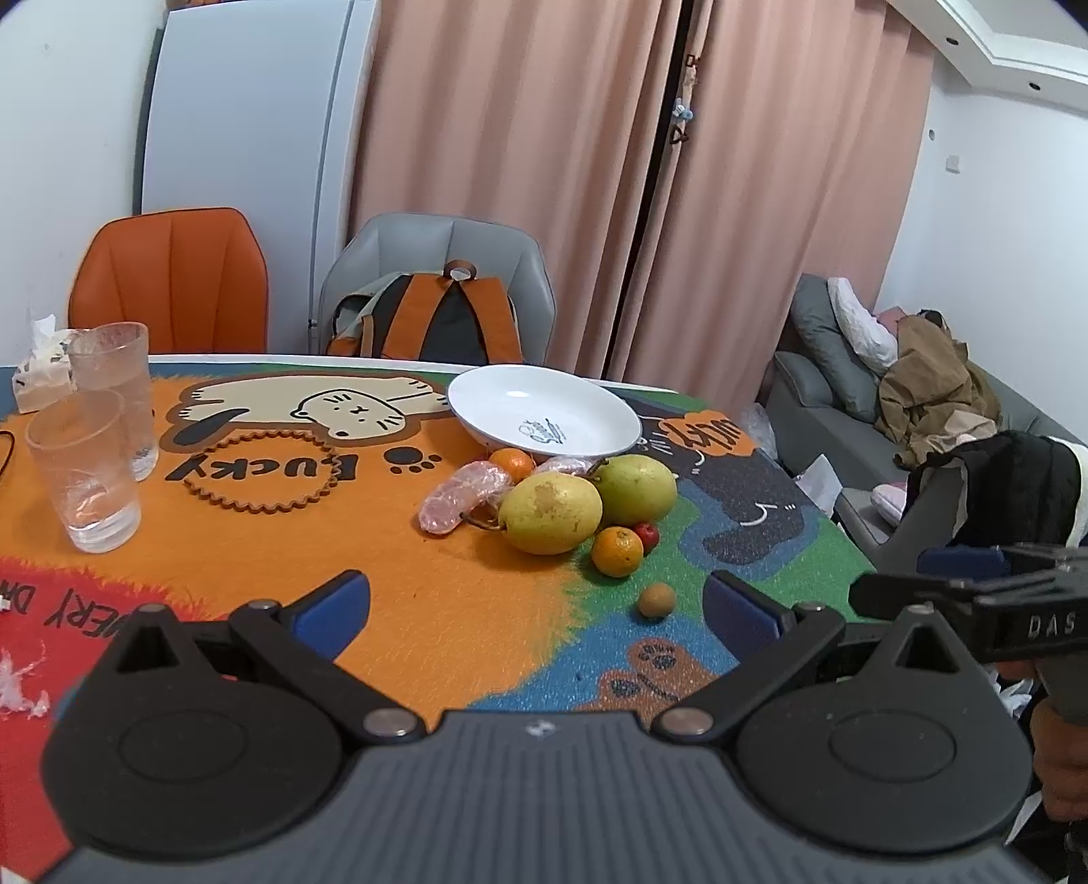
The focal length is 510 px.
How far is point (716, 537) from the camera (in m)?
0.45
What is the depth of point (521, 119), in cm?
136.5
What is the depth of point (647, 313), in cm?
181.3
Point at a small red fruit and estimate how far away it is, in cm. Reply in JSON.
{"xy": [644, 529], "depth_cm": 40.2}
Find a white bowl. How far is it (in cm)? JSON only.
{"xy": [549, 413], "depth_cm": 58.1}
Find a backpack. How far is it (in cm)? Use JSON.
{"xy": [428, 317], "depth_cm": 87.3}
